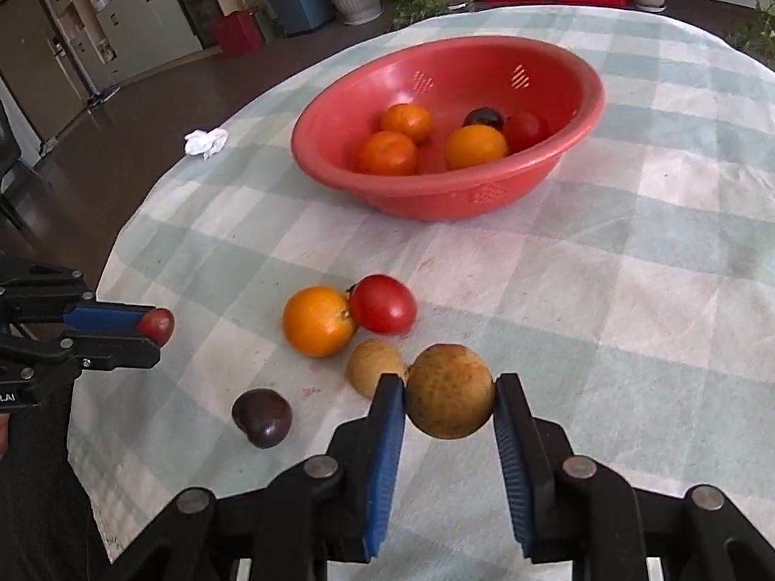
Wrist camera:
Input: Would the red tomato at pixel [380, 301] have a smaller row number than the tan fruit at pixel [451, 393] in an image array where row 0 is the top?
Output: yes
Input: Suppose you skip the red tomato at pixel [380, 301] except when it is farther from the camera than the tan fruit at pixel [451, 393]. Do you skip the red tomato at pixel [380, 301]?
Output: no
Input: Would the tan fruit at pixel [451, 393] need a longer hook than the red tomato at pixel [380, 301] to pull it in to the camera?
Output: no
